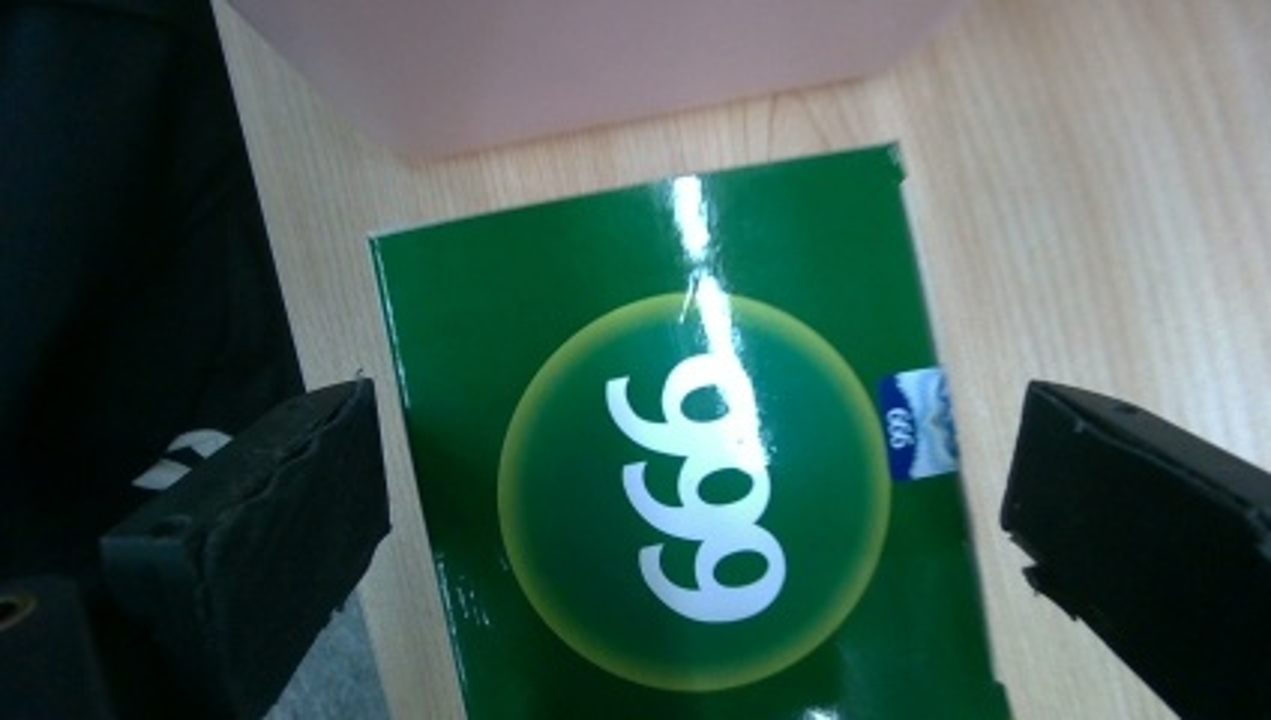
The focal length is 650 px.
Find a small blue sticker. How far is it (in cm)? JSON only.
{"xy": [915, 406], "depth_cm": 9.2}
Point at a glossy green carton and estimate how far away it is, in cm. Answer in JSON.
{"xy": [672, 382], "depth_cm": 9.0}
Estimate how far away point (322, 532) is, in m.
0.072
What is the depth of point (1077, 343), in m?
0.181
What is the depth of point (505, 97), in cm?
13.5
